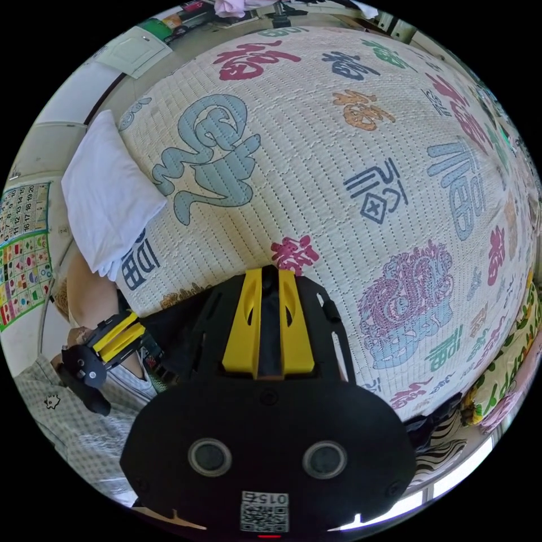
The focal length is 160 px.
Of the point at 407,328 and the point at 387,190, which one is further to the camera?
the point at 407,328

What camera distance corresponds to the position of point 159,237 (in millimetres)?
149

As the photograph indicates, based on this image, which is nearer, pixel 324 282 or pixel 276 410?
pixel 276 410

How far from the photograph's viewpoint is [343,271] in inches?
5.32

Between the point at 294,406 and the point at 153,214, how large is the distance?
0.203m

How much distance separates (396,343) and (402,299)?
0.201 ft

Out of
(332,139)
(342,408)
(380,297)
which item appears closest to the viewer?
(342,408)

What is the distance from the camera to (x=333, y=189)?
0.116 metres

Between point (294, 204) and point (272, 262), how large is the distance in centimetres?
5.4

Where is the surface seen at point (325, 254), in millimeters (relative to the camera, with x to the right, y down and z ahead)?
(46, -18, 134)

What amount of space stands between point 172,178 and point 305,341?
18.7 cm

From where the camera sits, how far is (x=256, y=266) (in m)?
0.145

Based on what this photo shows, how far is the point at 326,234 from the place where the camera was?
12.9cm

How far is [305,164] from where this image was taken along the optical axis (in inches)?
4.45

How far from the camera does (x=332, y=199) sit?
11.9 cm

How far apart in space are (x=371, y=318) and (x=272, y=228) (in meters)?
0.134

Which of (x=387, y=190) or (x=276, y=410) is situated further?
(x=387, y=190)

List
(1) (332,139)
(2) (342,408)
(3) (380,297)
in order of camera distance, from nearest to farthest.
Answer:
(2) (342,408) < (1) (332,139) < (3) (380,297)

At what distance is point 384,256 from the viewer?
0.125 metres

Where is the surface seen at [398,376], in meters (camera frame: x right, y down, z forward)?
(0.190, 0.152, 0.163)

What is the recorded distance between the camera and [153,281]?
166 mm

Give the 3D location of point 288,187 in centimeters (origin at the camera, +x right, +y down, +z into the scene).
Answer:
(1.4, -7.5, 12.1)

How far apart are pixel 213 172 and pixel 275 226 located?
0.260 ft
